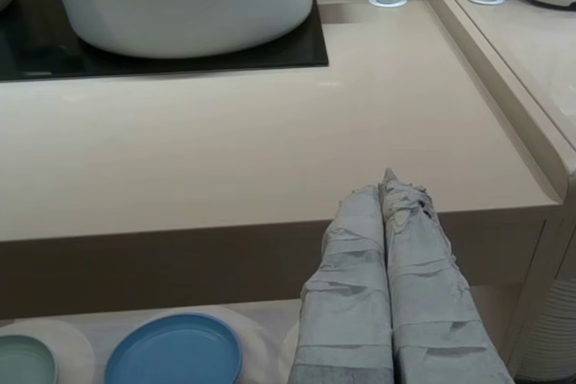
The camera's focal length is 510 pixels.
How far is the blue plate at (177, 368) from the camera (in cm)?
72.5
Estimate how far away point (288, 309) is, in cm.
83.4
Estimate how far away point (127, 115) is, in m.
0.49
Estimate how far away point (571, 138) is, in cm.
41.8
